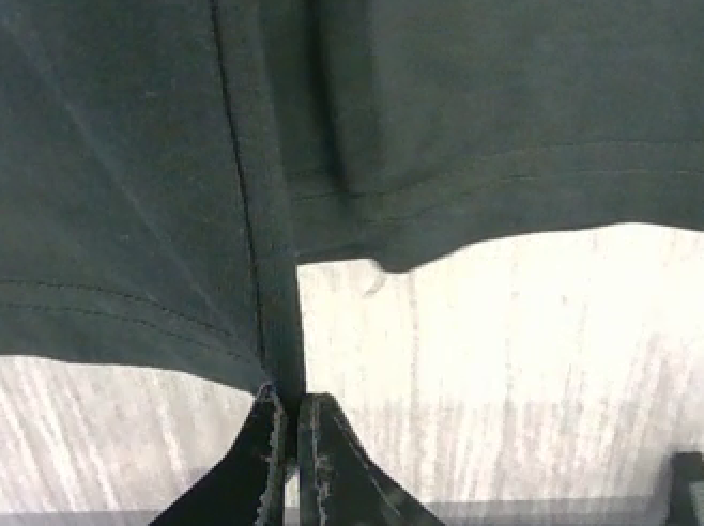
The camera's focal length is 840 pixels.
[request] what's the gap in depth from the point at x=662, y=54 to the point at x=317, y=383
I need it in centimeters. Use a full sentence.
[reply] The range offset of the point at x=317, y=383 beyond the point at x=662, y=54 is 6.7 centimetres.
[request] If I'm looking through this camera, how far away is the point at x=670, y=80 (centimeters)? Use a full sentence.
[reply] Measured from the camera, the point at x=670, y=80 is 17.0 centimetres away.
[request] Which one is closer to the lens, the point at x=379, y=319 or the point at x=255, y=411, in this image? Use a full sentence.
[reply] Between the point at x=379, y=319 and the point at x=255, y=411, the one more in the foreground is the point at x=255, y=411.
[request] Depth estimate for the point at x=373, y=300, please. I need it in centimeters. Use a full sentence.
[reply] The camera depth at the point at x=373, y=300 is 21.4 centimetres.
